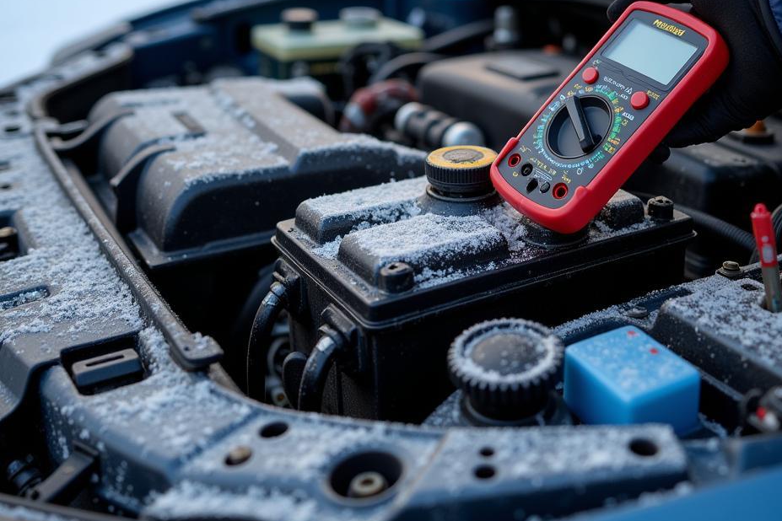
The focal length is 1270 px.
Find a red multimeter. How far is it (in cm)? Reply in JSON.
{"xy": [609, 115], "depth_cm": 79.2}
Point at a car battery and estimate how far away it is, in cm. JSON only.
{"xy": [450, 278], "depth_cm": 73.7}
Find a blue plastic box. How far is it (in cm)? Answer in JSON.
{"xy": [630, 380], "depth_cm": 67.8}
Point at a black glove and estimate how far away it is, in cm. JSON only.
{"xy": [740, 30], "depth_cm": 78.3}
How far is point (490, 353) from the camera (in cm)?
67.8
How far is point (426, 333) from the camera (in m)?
0.732
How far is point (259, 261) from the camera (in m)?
0.937
